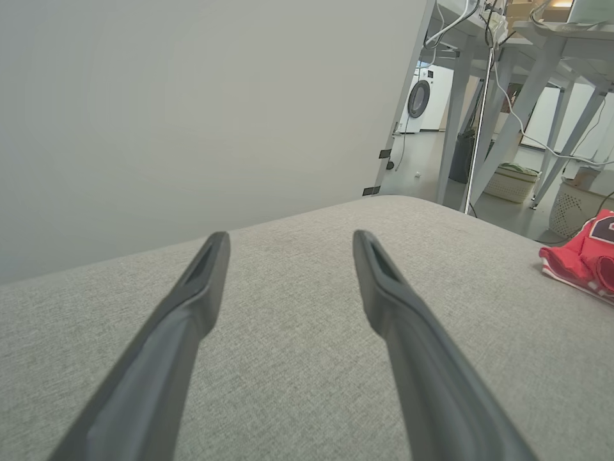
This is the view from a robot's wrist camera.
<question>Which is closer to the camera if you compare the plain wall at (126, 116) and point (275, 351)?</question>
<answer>point (275, 351)</answer>
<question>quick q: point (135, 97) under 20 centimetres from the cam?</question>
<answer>No</answer>
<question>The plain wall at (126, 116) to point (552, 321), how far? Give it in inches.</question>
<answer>19.7</answer>
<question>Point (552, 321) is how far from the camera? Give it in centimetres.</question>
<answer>27.0</answer>
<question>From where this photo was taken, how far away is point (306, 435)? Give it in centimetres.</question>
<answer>14.3</answer>
